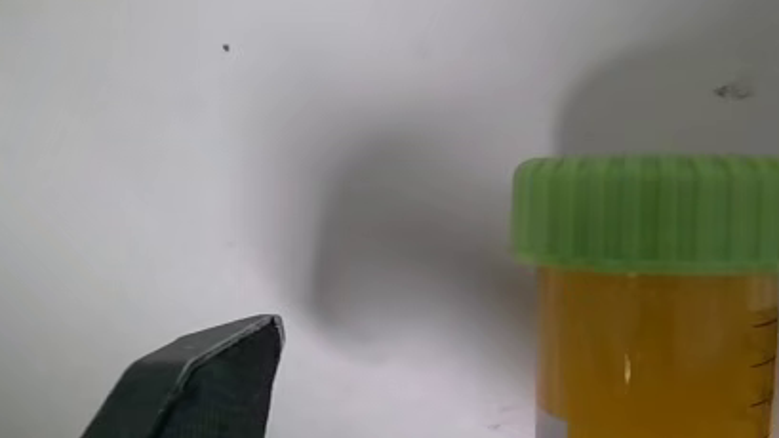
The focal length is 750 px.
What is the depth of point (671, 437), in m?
0.084
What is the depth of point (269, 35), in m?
0.116
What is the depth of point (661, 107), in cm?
10.7
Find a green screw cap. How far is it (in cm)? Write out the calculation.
Position in the image: (614, 214)
Edge pixels: (662, 155), (662, 273)
Size in the image = 273 - 155 = 118 px
Actual size ≈ 1.3 cm
Distance from the camera = focal length × actual size / size in the image = 750 × 1.3 / 118 = 8.3 cm
